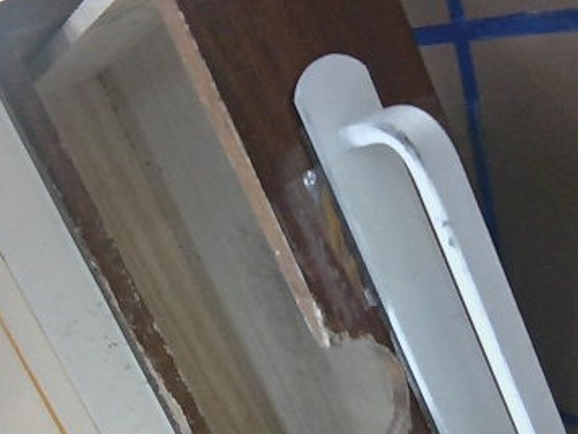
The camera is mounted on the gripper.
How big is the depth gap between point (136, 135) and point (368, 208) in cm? 11 centimetres
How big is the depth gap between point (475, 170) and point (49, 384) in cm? 10 centimetres
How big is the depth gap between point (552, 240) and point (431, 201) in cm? 18 centimetres
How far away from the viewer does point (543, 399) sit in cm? 22 centimetres
